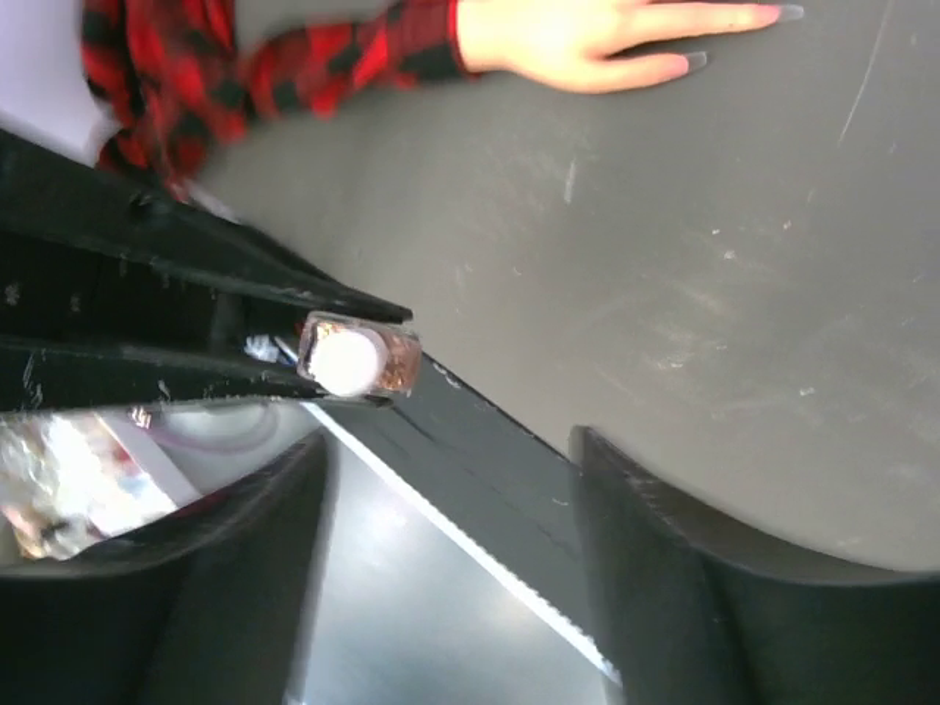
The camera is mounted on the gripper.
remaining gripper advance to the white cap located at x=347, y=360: 1.7 cm
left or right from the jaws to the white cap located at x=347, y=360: Left
